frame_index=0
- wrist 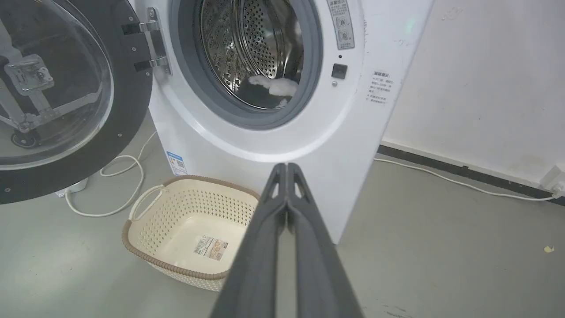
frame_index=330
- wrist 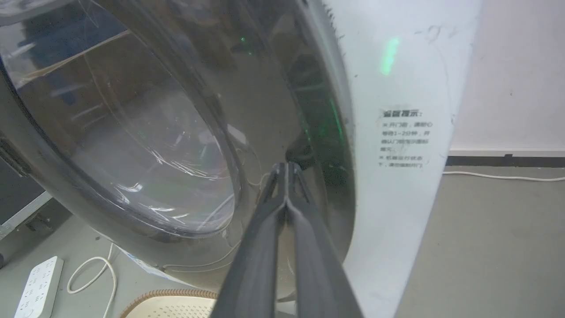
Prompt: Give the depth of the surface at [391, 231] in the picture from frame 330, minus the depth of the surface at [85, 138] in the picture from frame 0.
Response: -8.3 inches

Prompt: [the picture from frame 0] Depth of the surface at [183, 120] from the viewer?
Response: 22.7 inches

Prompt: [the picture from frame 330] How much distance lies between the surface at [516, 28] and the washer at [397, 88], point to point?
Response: 25.4 inches

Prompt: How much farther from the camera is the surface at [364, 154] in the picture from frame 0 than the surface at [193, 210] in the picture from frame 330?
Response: 3.5 inches

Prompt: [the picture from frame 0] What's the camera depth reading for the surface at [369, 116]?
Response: 13.9 inches

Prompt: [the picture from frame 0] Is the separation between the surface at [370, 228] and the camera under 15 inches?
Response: No

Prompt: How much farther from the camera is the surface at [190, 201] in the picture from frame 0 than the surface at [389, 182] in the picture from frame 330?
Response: 19.0 inches

